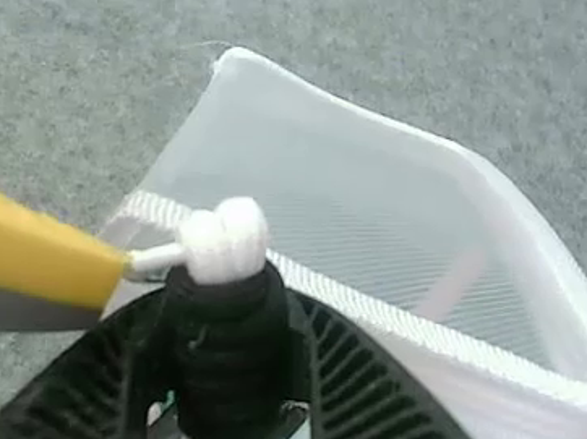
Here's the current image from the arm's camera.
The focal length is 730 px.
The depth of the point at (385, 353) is 11.1cm.
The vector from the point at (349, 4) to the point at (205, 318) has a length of 29.6cm.
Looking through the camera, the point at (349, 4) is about 37.6cm away.
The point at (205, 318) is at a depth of 11.1cm.
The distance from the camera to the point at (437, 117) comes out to 34.9cm.
